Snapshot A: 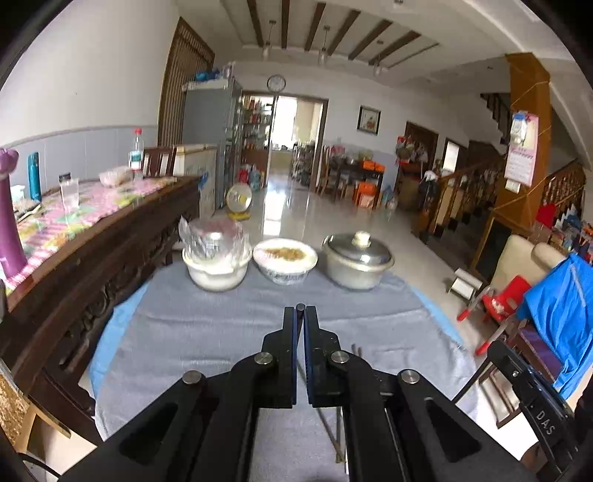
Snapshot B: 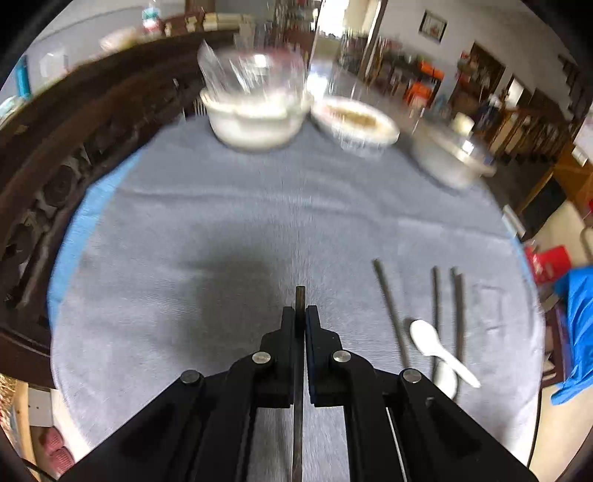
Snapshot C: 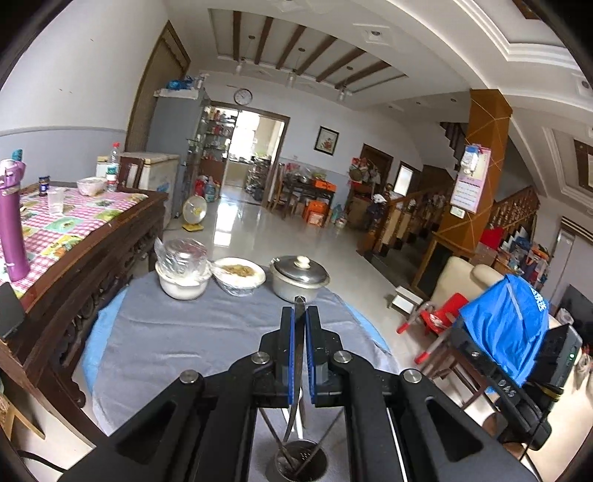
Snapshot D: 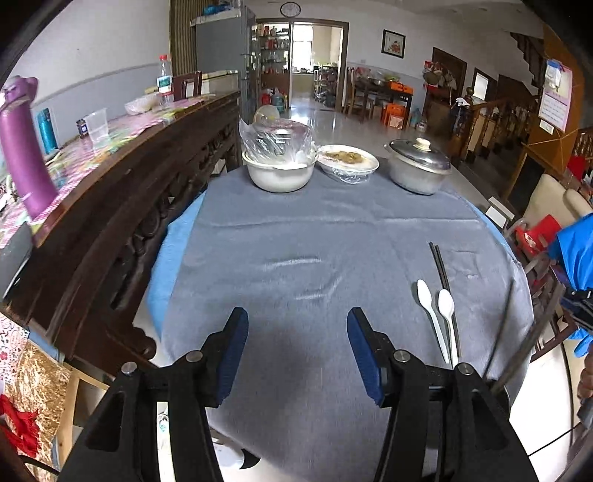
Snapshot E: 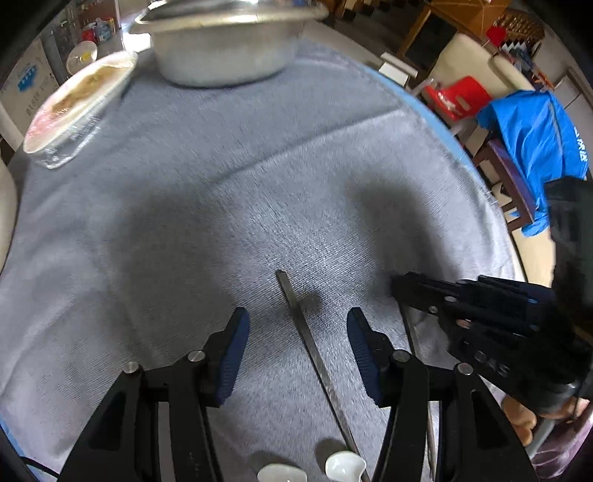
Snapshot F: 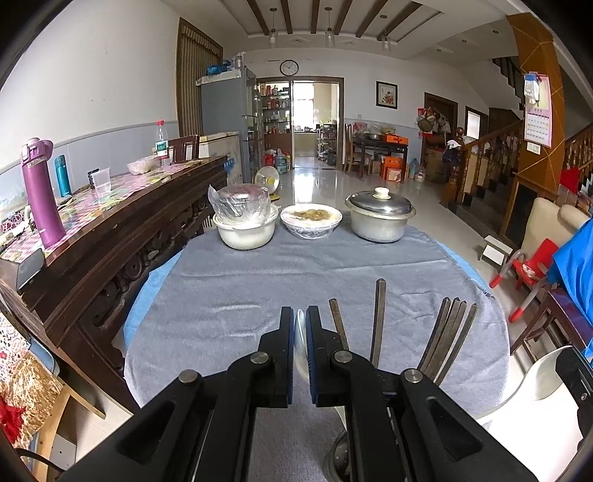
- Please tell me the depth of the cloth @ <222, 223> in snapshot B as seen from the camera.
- 0.25 metres.
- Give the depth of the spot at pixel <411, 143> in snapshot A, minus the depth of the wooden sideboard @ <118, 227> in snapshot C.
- 3.76 metres.
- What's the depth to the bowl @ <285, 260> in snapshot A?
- 0.70 metres.
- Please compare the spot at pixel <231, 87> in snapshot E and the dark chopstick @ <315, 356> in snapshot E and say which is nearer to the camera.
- The dark chopstick @ <315, 356> in snapshot E.
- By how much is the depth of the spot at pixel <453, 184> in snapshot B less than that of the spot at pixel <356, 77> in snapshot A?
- 3.17 metres.
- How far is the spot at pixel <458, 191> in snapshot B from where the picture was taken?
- 0.40 metres.
